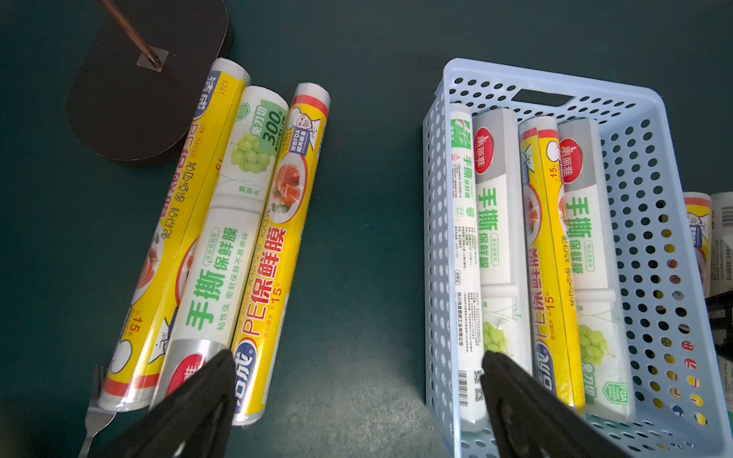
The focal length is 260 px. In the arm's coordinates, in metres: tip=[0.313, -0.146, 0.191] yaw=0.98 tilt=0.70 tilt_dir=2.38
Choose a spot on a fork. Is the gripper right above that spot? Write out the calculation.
Fork: at (100, 417)
Where the gripper would land: (337, 312)
Gap right in the picture ≈ -0.207 m
Gap up in the picture ≈ -0.080 m
Picture right, in the arm's axes = (cos(yaw), sin(yaw)) = (cos(0.98), sin(0.98)) = (0.557, 0.830)
Picture up, in the arm's axes = (-sin(yaw), cos(yaw)) = (-0.830, 0.557)
Move = gap right · picture right + gap up · picture up = -0.207 · (0.557, 0.830) + (-0.080) · (-0.830, 0.557) = (-0.049, -0.216) m
Target = tip + move = (0.313, -0.146) + (-0.049, -0.216) = (0.264, -0.362) m
Distance to move = √((-0.049)² + (-0.216)²) = 0.221 m
Lined up (within 0.02 m)? 0.221 ≥ 0.02, so no
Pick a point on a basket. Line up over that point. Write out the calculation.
Basket: at (650, 285)
Where the gripper would land: (337, 312)
Gap right in the picture ≈ 0.329 m
Gap up in the picture ≈ 0.026 m
Picture right, in the arm's axes = (cos(yaw), sin(yaw)) = (cos(0.98), sin(0.98)) = (0.557, 0.830)
Picture up, in the arm's axes = (-sin(yaw), cos(yaw)) = (-0.830, 0.557)
Move = gap right · picture right + gap up · picture up = 0.329 · (0.557, 0.830) + 0.026 · (-0.830, 0.557) = (0.162, 0.288) m
Target = tip + move = (0.313, -0.146) + (0.162, 0.288) = (0.475, 0.142) m
Distance to move = √(0.162² + 0.288²) = 0.330 m
Lined up before moving (within 0.02 m)? 0.330 ≥ 0.02, so no
